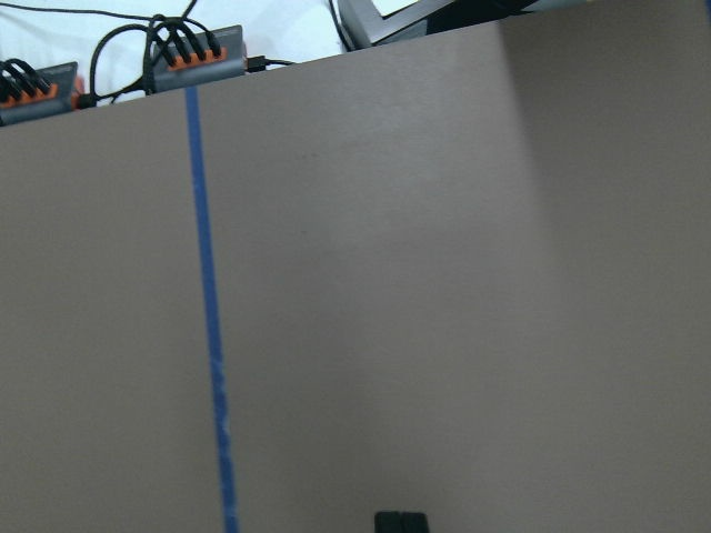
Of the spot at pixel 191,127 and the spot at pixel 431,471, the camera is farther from the spot at pixel 191,127.
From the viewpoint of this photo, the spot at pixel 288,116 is 397 millimetres away.
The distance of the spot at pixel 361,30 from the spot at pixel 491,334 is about 268 millimetres.
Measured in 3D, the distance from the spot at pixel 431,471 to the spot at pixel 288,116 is 278 millimetres.
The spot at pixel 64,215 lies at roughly 401 millimetres from the camera.
